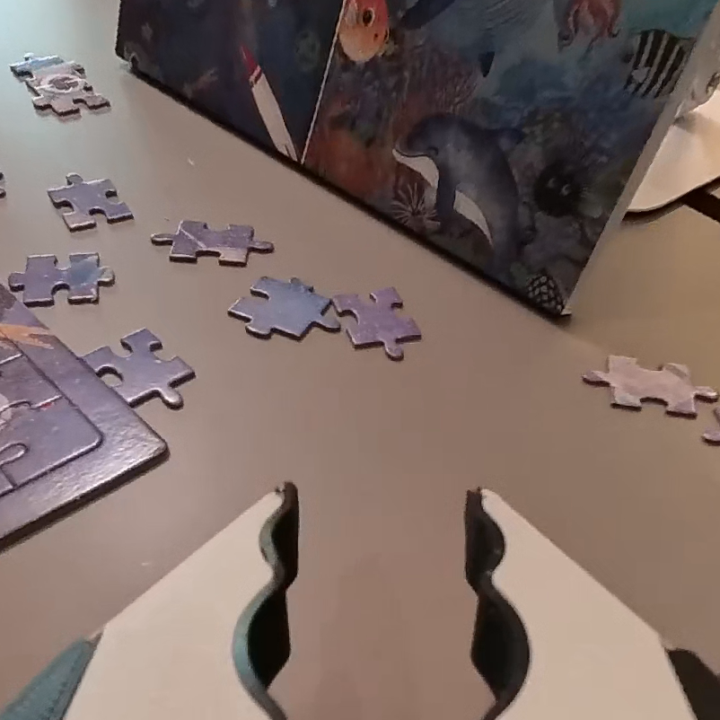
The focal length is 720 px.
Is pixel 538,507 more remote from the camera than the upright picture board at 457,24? no
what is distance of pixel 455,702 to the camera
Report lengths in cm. 17.1 centimeters
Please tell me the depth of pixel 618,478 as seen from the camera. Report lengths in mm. 238 millimeters
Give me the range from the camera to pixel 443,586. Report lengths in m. 0.200 meters
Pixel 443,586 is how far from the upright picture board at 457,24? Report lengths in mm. 224 millimeters
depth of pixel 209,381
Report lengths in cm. 26.6 centimeters
